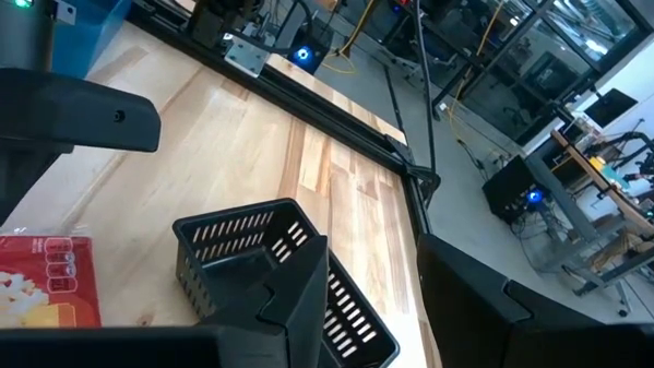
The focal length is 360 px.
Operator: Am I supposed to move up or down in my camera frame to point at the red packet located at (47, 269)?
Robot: Down.
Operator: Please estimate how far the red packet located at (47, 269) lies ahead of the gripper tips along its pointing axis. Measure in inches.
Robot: Around 3.1 in.
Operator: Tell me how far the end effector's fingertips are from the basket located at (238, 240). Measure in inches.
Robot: Around 8.2 in.
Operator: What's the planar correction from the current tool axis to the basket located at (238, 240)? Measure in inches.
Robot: 4.0 in to the left / 3.2 in down.
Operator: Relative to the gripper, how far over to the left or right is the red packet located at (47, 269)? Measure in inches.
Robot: 7.2 in to the left.
